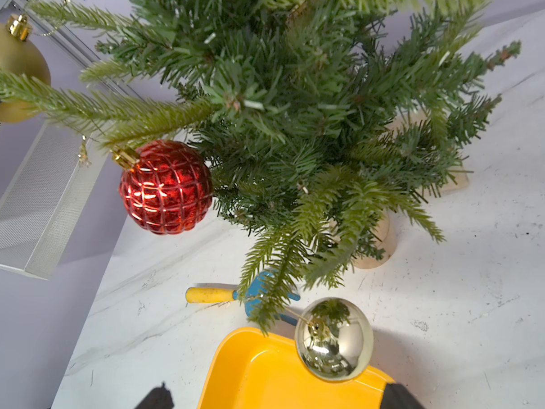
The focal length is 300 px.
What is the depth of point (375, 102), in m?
0.20
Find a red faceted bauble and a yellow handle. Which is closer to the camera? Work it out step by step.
Red faceted bauble: pixel (166, 189), depth ≈ 17.9 cm
Yellow handle: pixel (195, 294), depth ≈ 53.0 cm
Compare the depths: 17.9 < 53.0
Answer: red faceted bauble
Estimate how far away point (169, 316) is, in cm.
56.7
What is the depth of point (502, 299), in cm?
32.3
